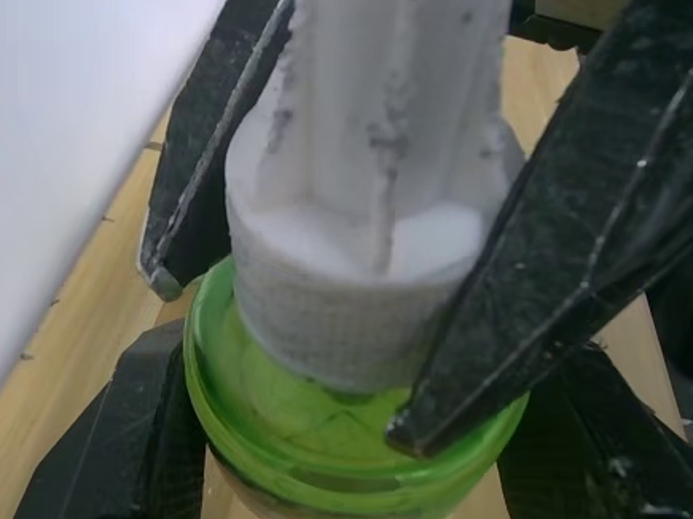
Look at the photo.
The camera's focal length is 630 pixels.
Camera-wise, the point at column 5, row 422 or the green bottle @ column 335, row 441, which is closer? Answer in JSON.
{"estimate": "green bottle @ column 335, row 441"}
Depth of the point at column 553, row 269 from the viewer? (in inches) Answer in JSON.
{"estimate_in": 2.2}
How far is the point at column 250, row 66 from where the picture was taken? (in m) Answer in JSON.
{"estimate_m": 0.066}
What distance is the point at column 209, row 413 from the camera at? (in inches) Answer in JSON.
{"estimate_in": 2.5}
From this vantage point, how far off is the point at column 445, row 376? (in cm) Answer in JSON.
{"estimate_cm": 5.8}
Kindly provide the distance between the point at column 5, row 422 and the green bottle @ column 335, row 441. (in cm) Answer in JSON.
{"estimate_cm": 23.2}
